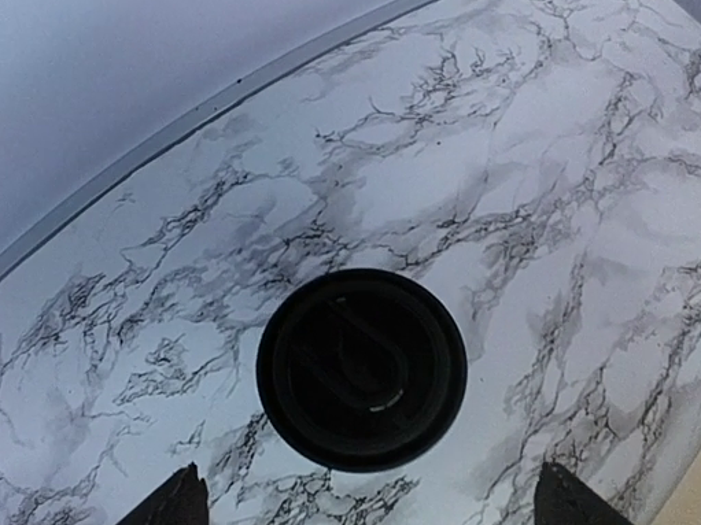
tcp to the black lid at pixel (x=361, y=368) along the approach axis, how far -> Roughly 8.4 cm
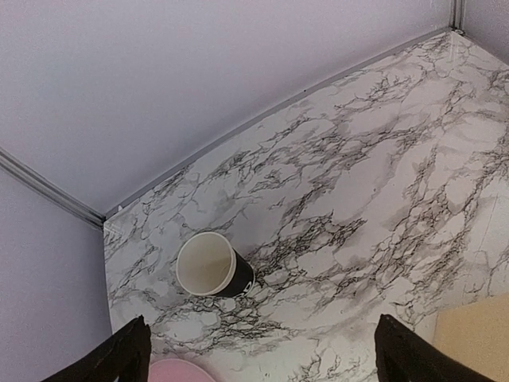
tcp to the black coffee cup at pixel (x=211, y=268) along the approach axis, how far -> Roughly 21.0 cm
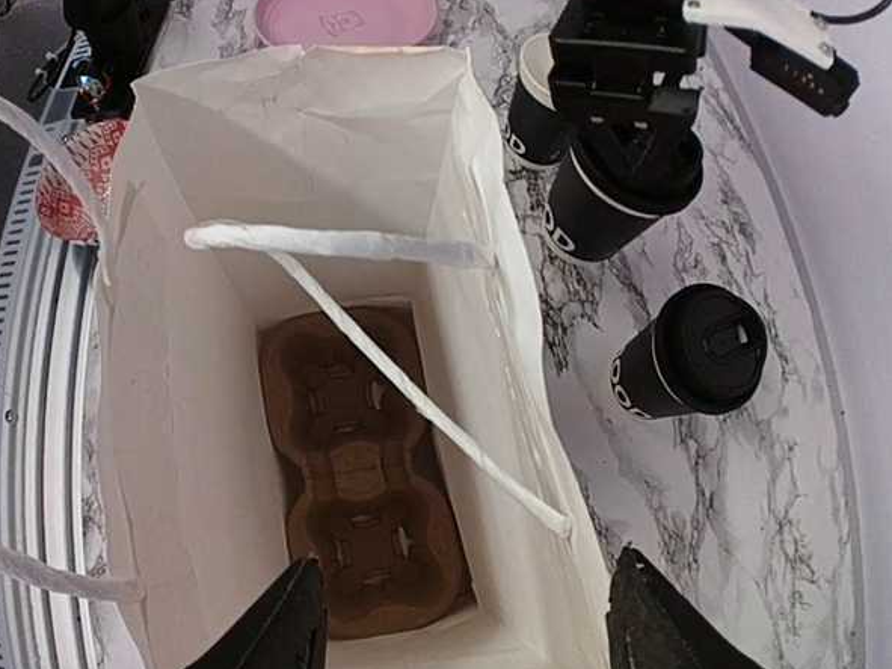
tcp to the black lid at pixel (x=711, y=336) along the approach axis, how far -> Roughly 21.3 cm
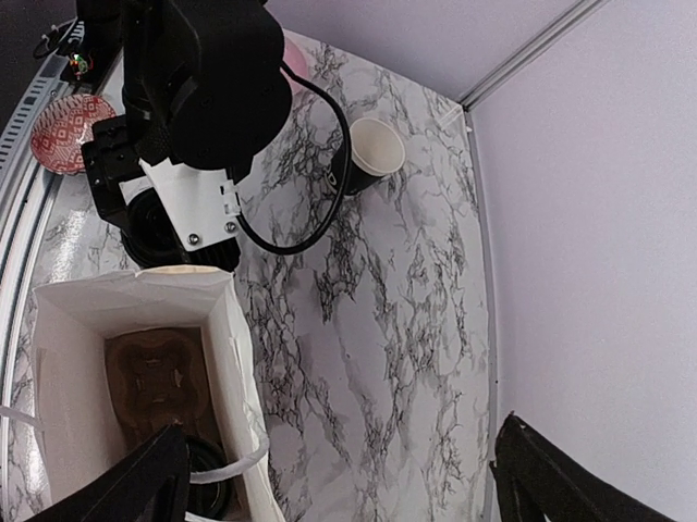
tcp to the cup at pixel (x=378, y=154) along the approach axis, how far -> Roughly 43.8 cm
